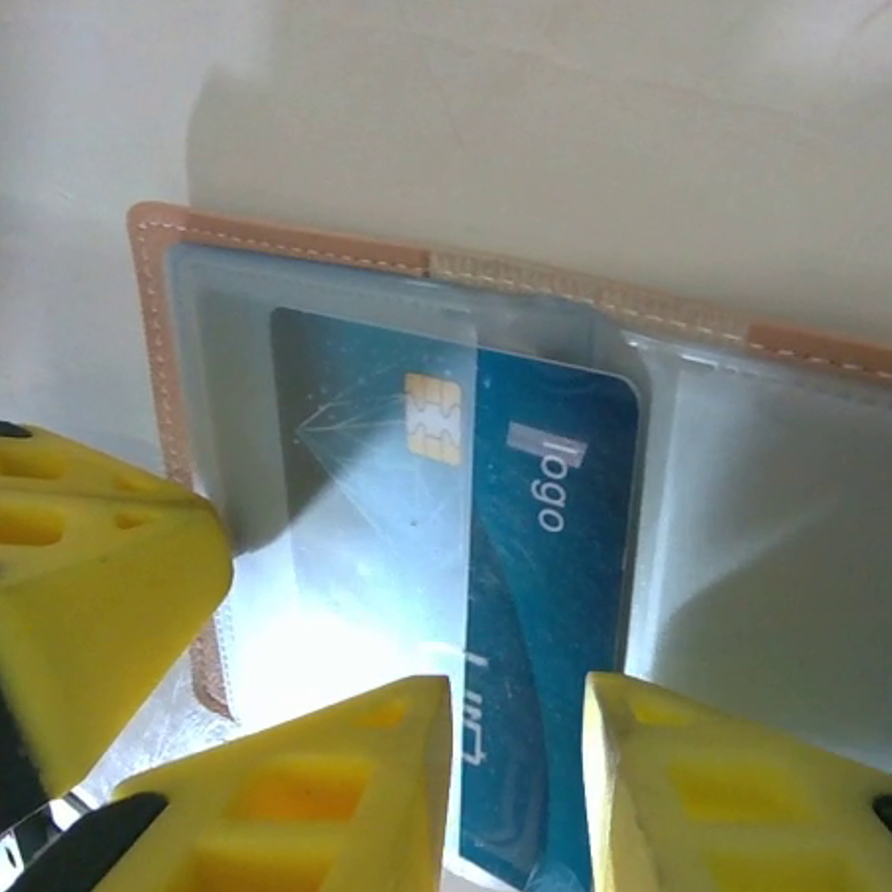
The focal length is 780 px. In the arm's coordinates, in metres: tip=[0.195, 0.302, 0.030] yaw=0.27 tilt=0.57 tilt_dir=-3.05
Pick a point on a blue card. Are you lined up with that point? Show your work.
Blue card: pixel (512, 536)
Going straight down, the gripper lands at: (564, 664)
Error right in the picture ≈ -0.009 m
Error up in the picture ≈ 0.017 m
Picture right, in the arm's axes = (cos(yaw), sin(yaw)) = (cos(0.27), sin(0.27)) = (0.964, 0.267)
Picture up, in the arm's axes = (-sin(yaw), cos(yaw)) = (-0.267, 0.964)
Move = error right × picture right + error up × picture up = -0.009 × (0.964, 0.267) + 0.017 × (-0.267, 0.964) = (-0.013, 0.014) m
Goal = tip + move = (0.195, 0.302) + (-0.013, 0.014) = (0.182, 0.316) m
Length of the move = √((-0.013)² + 0.014²) = 0.019 m
Lined up (within 0.02 m)? 0.019 < 0.02, so yes
